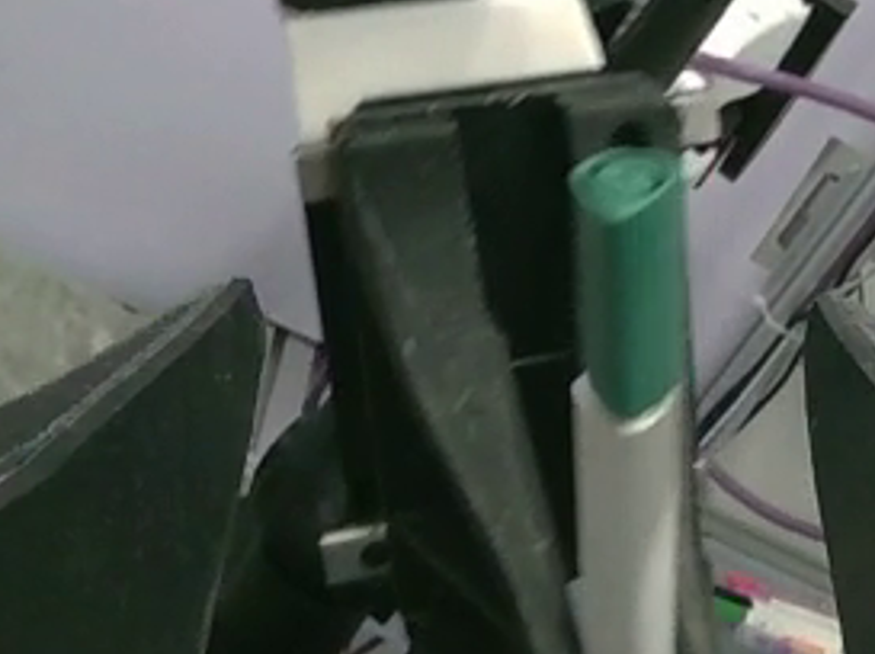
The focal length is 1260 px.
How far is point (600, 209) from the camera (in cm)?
13.5
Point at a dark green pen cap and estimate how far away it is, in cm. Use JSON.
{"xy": [626, 193], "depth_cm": 13.7}
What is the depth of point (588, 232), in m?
0.138
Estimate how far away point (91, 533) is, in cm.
9.9
